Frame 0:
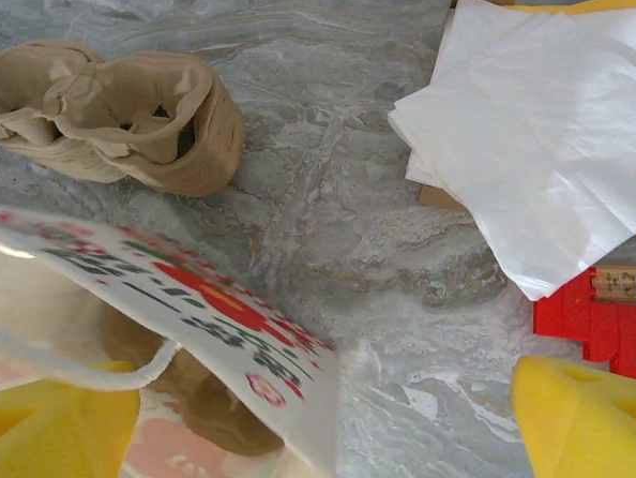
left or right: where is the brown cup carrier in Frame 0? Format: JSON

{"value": "left"}

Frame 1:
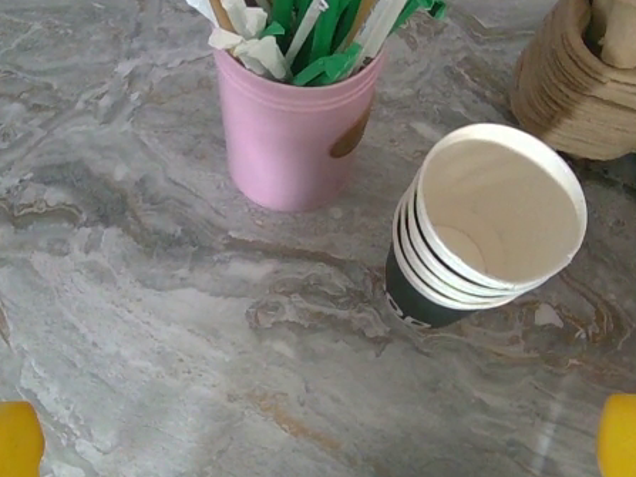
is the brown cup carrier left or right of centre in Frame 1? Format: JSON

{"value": "right"}

